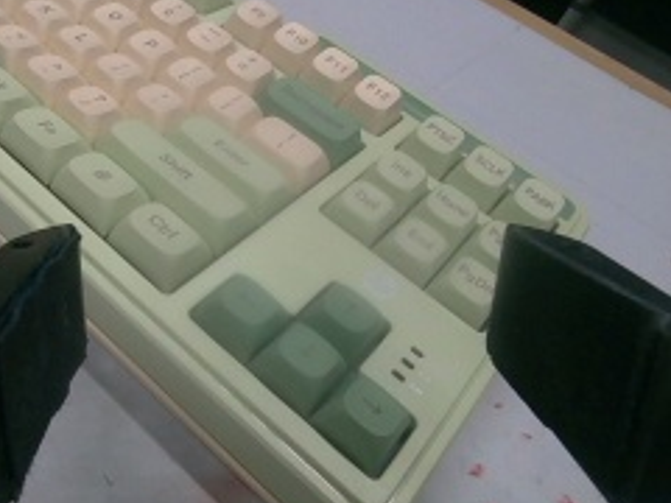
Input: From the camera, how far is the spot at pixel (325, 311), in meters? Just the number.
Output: 0.155
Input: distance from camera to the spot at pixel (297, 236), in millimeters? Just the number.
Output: 175
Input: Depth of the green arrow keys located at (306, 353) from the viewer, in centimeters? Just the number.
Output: 14.3
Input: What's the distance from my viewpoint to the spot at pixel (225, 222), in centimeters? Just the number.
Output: 16.0
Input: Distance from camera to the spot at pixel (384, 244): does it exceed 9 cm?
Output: Yes.
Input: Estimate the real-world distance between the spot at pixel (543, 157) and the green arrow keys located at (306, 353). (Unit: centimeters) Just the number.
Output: 21.5
